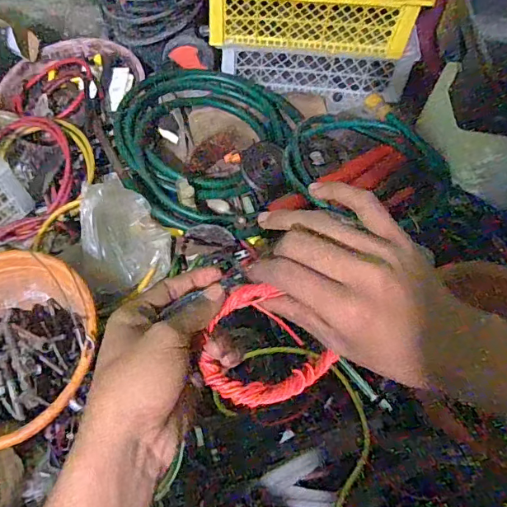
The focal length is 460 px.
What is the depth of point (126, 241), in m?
0.70
